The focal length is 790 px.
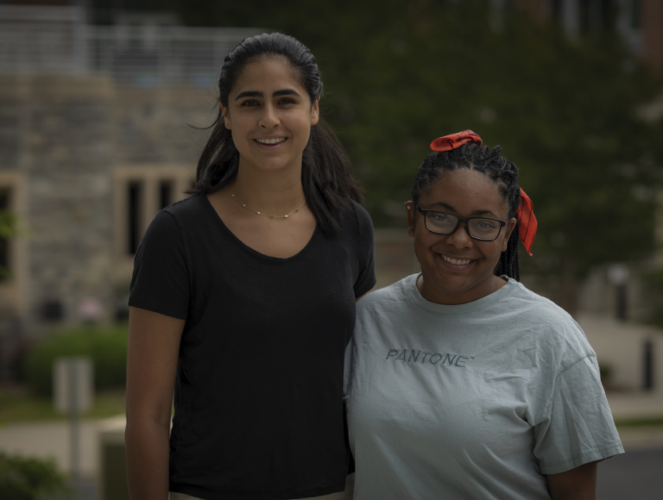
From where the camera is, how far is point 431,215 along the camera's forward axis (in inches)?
93.9

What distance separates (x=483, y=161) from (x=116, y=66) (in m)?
15.4

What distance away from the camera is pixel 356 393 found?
245 centimetres

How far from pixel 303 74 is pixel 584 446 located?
1.37m

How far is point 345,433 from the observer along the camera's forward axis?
254 cm

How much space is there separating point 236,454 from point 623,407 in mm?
11777

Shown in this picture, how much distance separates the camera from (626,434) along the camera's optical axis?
1141cm

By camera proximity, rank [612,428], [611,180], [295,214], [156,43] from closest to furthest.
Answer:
[612,428] → [295,214] → [611,180] → [156,43]

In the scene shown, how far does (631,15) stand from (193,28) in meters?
15.5

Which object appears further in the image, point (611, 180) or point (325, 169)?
point (611, 180)

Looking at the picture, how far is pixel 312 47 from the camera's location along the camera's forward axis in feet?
61.7

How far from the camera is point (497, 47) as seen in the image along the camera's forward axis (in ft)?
49.4

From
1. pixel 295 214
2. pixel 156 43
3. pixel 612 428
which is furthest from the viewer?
pixel 156 43

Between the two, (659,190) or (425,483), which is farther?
(659,190)

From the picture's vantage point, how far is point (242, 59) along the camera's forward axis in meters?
2.43

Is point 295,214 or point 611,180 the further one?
point 611,180

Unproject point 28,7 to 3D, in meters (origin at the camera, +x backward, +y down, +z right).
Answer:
(-18.25, -5.59, -6.97)

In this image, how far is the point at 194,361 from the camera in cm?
239

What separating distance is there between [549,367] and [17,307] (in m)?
14.2

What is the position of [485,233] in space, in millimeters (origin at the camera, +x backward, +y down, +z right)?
(-2346, -50, 456)

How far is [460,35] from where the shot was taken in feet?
50.2

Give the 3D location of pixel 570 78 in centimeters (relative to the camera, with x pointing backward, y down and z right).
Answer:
(-1397, -303, 421)

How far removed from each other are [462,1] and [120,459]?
13007 mm
